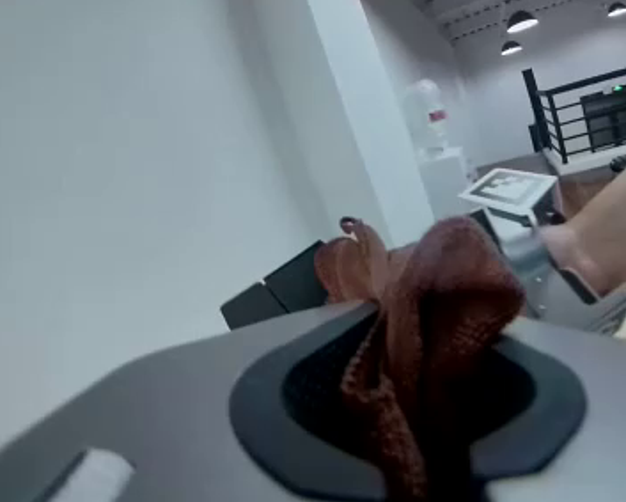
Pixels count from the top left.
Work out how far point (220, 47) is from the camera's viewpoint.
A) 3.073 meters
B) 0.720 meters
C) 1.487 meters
B) 0.720 meters
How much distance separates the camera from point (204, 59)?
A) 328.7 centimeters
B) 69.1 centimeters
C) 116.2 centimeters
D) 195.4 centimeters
B) 69.1 centimeters
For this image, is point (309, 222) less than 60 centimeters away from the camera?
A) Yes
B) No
B) No
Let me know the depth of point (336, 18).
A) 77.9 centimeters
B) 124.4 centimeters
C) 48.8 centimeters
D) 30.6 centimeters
A) 77.9 centimeters
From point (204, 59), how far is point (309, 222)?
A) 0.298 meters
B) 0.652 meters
B) 0.652 meters
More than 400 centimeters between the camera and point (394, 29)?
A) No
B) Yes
A) No
